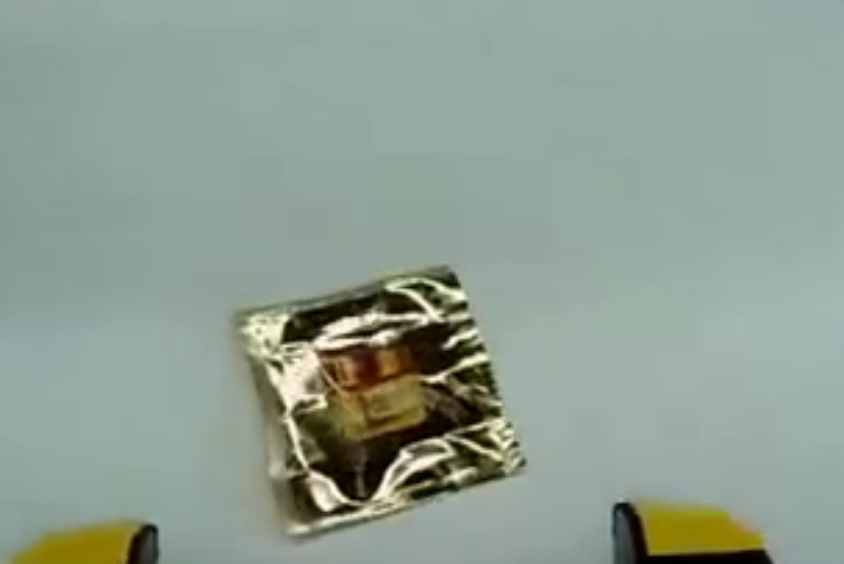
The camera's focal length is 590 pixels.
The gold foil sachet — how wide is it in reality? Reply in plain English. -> Around 2.4 inches, I'd say.
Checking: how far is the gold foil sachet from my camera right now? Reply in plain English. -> It's 6.1 inches away.
